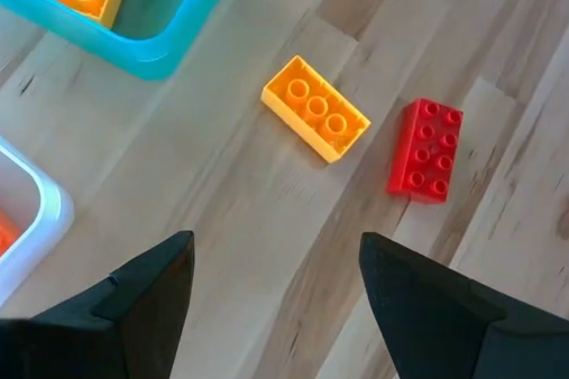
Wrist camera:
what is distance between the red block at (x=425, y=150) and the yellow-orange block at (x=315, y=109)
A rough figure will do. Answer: 3 inches
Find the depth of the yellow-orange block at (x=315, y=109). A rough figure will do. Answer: 9 inches
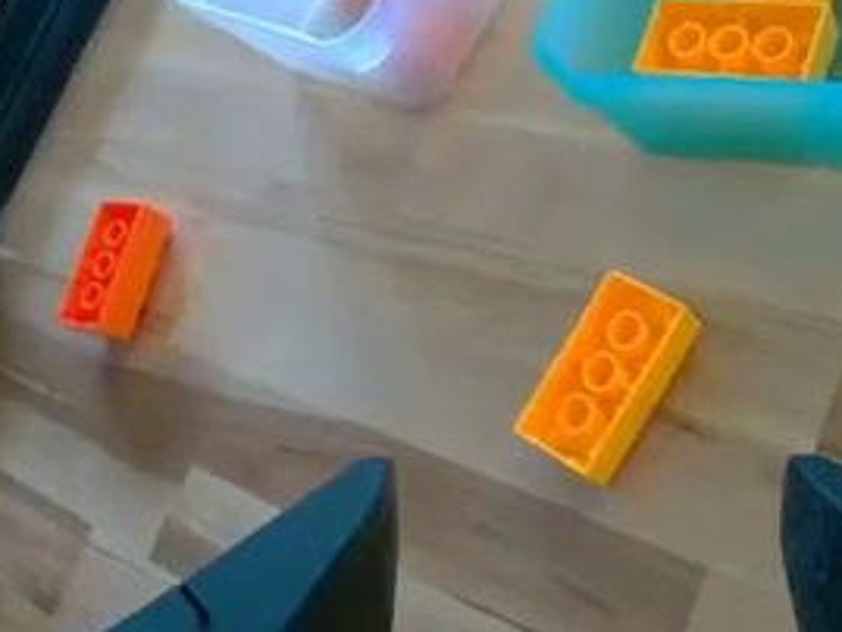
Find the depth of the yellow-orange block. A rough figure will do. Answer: 14 inches
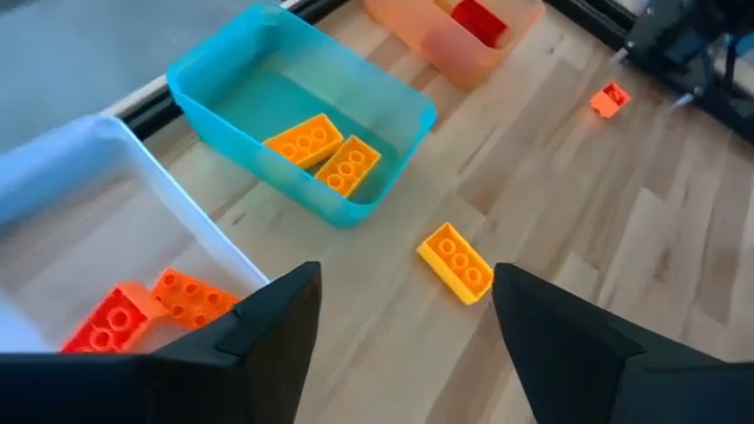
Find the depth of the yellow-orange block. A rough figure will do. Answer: 13 inches
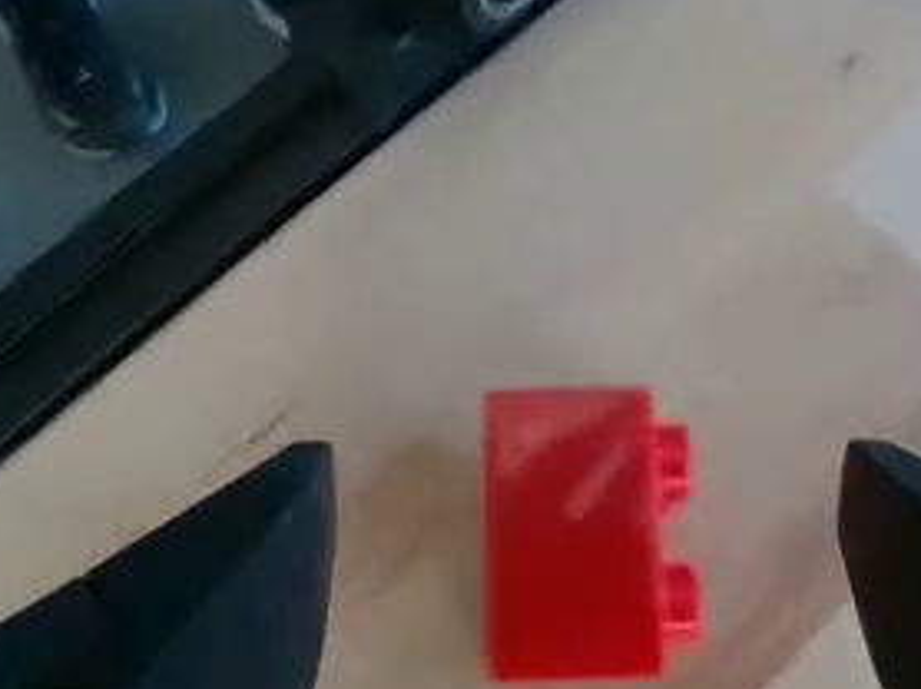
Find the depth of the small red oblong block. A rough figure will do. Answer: 5 inches
